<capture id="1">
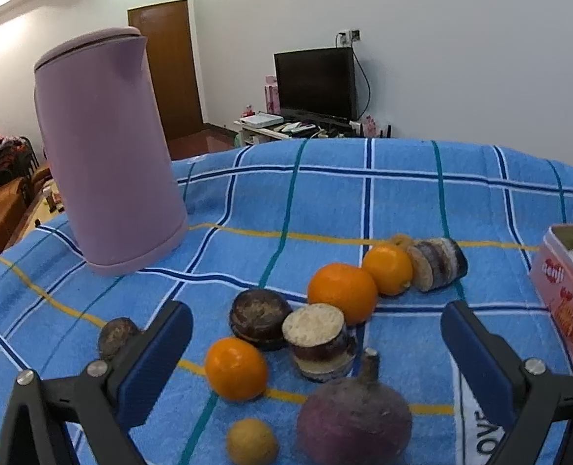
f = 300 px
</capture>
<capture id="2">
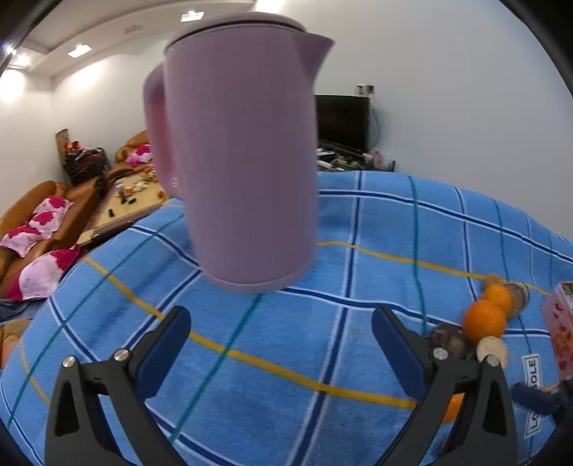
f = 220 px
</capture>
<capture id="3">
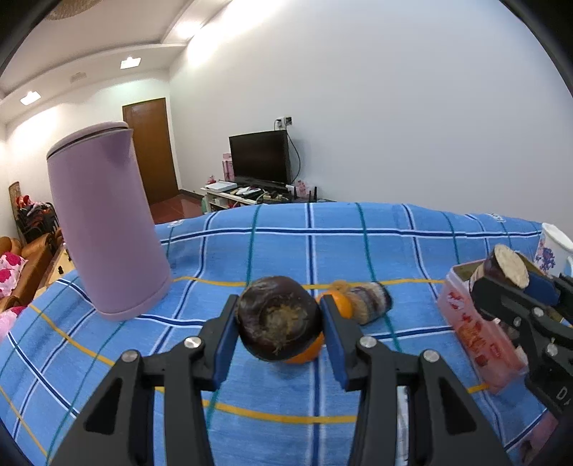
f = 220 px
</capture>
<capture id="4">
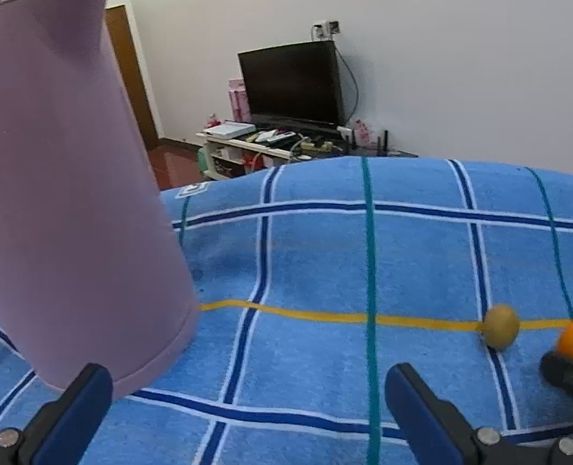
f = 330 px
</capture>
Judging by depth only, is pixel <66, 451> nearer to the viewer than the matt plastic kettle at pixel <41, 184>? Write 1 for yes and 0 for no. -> 1
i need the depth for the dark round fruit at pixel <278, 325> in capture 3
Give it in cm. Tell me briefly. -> Close to 9.3 centimetres.
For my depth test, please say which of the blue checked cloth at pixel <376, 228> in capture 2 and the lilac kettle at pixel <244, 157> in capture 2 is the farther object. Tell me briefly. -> Looks like the blue checked cloth.
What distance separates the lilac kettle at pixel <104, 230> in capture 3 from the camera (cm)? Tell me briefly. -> Its depth is about 17.9 centimetres.
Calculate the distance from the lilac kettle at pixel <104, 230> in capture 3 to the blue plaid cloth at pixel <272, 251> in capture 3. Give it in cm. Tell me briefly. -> 21.0 centimetres or so.
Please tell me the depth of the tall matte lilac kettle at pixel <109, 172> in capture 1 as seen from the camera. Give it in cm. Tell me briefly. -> Approximately 23.2 centimetres.
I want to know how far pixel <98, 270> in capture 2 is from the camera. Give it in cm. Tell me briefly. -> Around 18.3 centimetres.
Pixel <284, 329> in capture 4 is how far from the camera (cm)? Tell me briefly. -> 19.1 centimetres or so.
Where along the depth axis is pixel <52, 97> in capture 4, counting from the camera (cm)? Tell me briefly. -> About 10.2 centimetres.
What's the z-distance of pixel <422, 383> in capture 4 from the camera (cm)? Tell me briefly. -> I'd say 9.0 centimetres.
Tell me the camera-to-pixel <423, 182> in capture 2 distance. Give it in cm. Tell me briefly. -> Roughly 25.2 centimetres.
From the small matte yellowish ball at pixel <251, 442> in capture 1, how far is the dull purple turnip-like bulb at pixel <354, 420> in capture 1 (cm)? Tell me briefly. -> It comes to 5.2 centimetres.
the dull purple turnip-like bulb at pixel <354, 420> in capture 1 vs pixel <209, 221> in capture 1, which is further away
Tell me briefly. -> Pixel <209, 221> in capture 1 is more distant.
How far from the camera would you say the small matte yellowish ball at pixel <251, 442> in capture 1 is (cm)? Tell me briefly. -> The small matte yellowish ball at pixel <251, 442> in capture 1 sits about 11.5 centimetres away.
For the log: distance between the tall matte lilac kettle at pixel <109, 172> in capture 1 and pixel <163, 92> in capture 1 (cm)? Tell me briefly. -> Estimated: 425.7 centimetres.
